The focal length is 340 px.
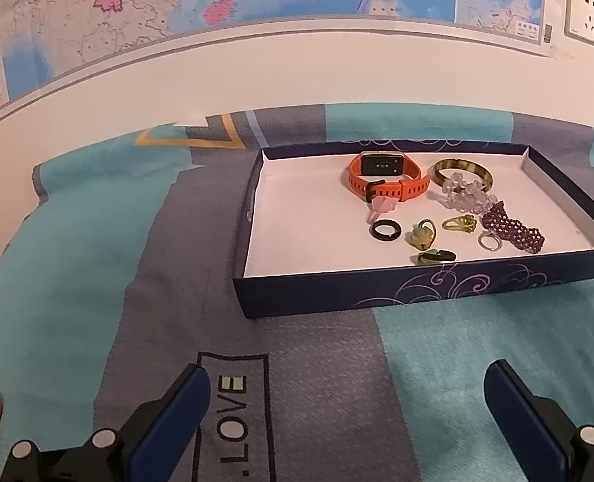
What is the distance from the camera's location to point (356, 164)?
1.026ft

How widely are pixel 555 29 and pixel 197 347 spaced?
0.556 meters

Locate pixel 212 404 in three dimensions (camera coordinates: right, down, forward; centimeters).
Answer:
(-4.5, 8.1, 15.6)

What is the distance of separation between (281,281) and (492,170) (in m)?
0.281

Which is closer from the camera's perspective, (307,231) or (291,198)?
(307,231)

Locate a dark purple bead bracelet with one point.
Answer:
[516, 233]

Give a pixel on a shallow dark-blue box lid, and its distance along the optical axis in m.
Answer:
(398, 292), 0.188 m

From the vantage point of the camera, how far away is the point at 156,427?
0.239 feet

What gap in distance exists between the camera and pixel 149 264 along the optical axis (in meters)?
0.250

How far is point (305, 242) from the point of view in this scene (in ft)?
0.822

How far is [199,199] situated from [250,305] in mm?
162

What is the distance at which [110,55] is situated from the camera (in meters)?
0.344

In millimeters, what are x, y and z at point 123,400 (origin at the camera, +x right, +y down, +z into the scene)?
(-101, 85, 158)

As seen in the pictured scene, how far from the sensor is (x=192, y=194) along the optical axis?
12.90 inches

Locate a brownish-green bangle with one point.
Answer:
(463,171)

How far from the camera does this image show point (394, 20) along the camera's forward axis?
331mm

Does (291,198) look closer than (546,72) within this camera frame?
Yes

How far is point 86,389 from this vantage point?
16.4 cm

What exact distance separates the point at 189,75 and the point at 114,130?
131 millimetres

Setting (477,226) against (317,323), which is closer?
(317,323)
